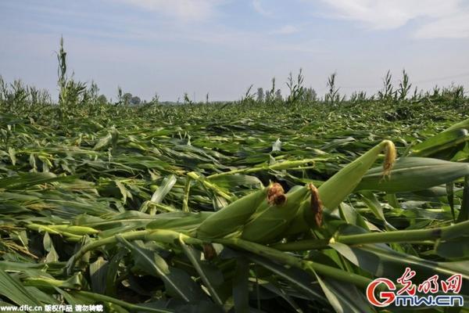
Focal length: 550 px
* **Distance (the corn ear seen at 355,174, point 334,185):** 4.6 centimetres
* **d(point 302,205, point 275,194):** 7.3 centimetres
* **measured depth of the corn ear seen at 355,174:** 102.2 centimetres
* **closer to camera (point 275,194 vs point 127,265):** Point 275,194
